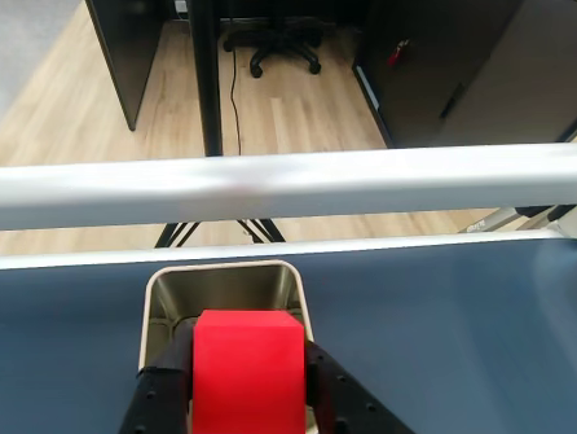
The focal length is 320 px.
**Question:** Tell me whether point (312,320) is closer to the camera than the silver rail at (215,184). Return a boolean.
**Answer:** false

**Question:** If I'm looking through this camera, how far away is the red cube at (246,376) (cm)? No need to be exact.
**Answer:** Its depth is about 11cm.

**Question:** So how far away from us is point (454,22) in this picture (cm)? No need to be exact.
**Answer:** It's about 115cm away.

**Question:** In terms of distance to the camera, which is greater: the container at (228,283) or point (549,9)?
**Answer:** Point (549,9), it's more distant.

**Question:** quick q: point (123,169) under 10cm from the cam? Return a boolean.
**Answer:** false

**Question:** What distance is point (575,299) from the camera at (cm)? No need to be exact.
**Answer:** It's 29cm away.

